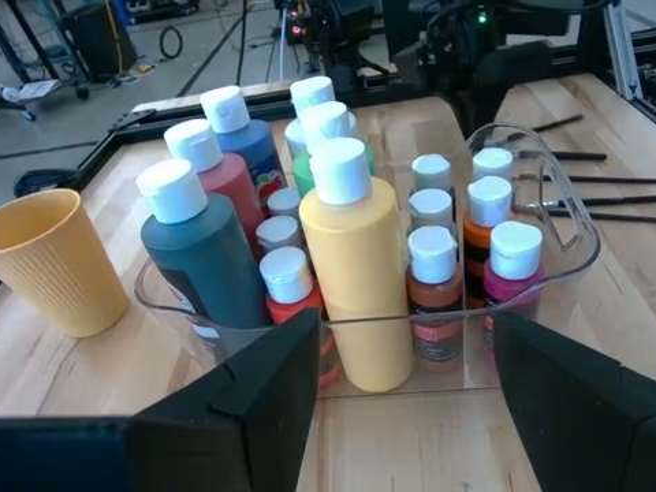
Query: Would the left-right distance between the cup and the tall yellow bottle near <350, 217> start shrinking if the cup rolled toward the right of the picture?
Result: yes
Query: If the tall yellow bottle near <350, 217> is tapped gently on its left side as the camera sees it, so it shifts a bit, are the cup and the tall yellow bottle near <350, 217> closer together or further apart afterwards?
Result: further apart
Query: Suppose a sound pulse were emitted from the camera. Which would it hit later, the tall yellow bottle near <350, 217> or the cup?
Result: the cup
